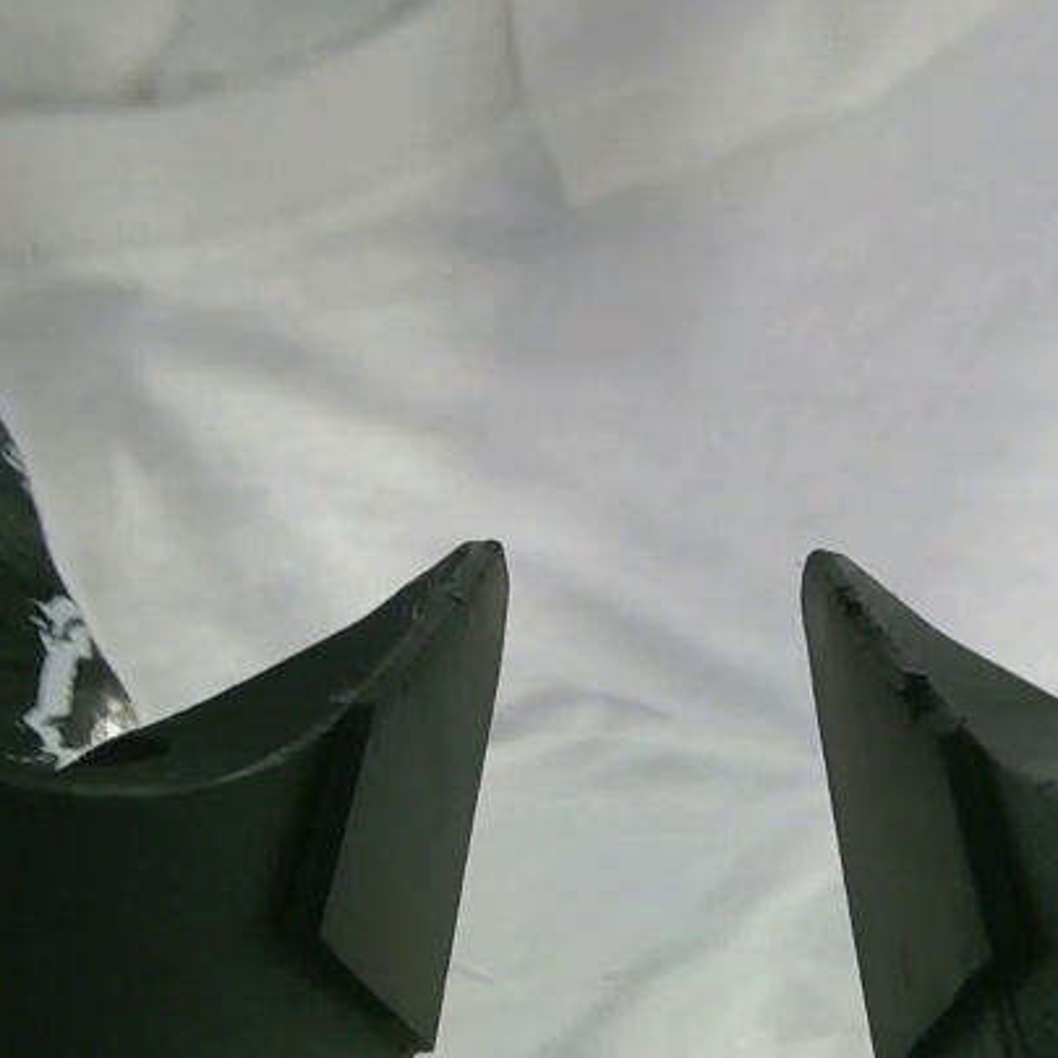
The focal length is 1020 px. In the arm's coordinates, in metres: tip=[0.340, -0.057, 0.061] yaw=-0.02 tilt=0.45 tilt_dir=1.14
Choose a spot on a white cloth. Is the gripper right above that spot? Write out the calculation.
White cloth: at (304, 327)
Where the gripper would land: (601, 417)
Gap right in the image ≈ -0.053 m
Gap up in the image ≈ 0.021 m
Image right, in the arm's axes = (cos(yaw), sin(yaw)) = (cos(-0.02), sin(-0.02)) = (1.000, -0.020)
Image up, in the arm's axes = (-sin(yaw), cos(yaw)) = (0.020, 1.000)
Move = gap right × image right + gap up × image up = -0.053 × (1.000, -0.020) + 0.021 × (0.020, 1.000) = (-0.053, 0.022) m
Goal = tip + move = (0.340, -0.057) + (-0.053, 0.022) = (0.287, -0.035) m
Length of the move = √((-0.053)² + 0.022²) = 0.057 m
Lined up (within 0.02 m)? 0.057 ≥ 0.02, so no
